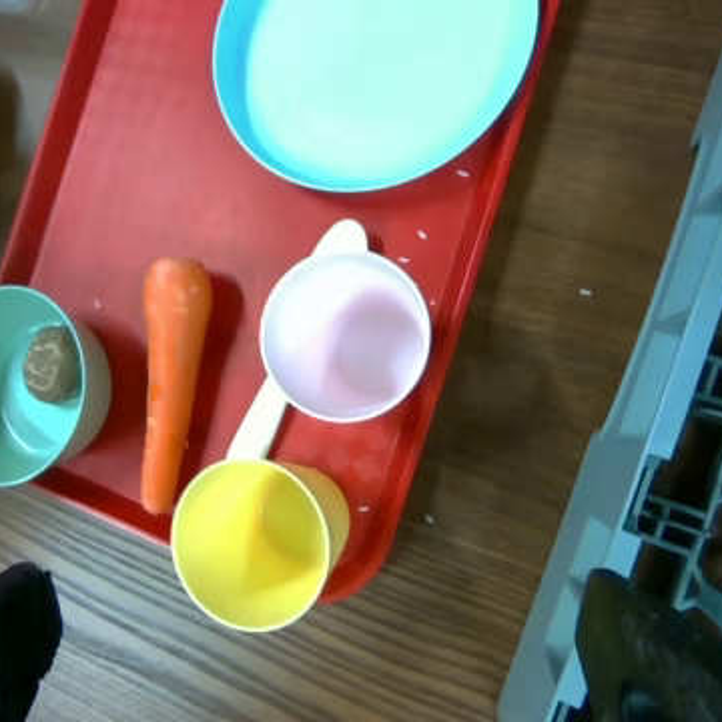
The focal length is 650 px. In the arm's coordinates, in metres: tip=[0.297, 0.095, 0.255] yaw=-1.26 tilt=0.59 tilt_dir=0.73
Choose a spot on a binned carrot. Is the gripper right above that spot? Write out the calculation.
Binned carrot: pixel (177, 281)
Spot straight below the gripper: (443, 475)
Offset right in the image ~ -0.142 m
Offset up in the image ~ 0.105 m
Image right, in the arm's axes = (cos(yaw), sin(yaw)) = (cos(-1.26), sin(-1.26)) = (0.306, -0.952)
Image up, in the arm's axes = (-sin(yaw), cos(yaw)) = (0.952, 0.306)
Move = offset right * image right + offset up * image up = -0.142 * (0.306, -0.952) + 0.105 * (0.952, 0.306) = (0.057, 0.167) m
Goal = tip + move = (0.297, 0.095) + (0.057, 0.167) = (0.354, 0.262) m
Length of the move = sqrt(0.057**2 + 0.167**2) = 0.176 m
Lined up (within 0.02 m)? 0.176 >= 0.02, so no
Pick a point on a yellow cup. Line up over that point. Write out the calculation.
Yellow cup: pixel (261, 512)
Spot straight below the gripper: (443, 475)
Offset right in the image ~ -0.096 m
Offset up in the image ~ -0.022 m
Image right, in the arm's axes = (cos(yaw), sin(yaw)) = (cos(-1.26), sin(-1.26)) = (0.306, -0.952)
Image up, in the arm's axes = (-sin(yaw), cos(yaw)) = (0.952, 0.306)
Move = offset right * image right + offset up * image up = -0.096 * (0.306, -0.952) + (-0.022) * (0.952, 0.306) = (-0.050, 0.085) m
Goal = tip + move = (0.297, 0.095) + (-0.050, 0.085) = (0.247, 0.180) m
Length of the move = sqrt((-0.050)**2 + 0.085**2) = 0.099 m
Lined up before moving (within 0.02 m)? 0.099 >= 0.02, so no
